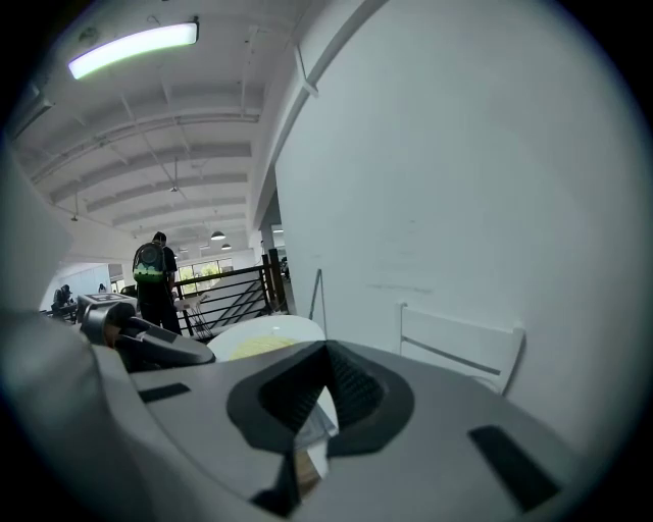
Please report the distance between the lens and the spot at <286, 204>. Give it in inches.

That's 52.5 in.

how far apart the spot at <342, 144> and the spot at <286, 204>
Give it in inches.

I get 34.7 in.

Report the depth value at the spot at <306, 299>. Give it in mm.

The camera is 1256 mm from the spot at <306, 299>.

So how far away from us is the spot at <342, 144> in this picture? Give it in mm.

Approximately 572 mm.

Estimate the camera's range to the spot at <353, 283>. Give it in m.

The camera is 0.683 m from the spot at <353, 283>.

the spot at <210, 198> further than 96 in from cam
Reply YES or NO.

YES

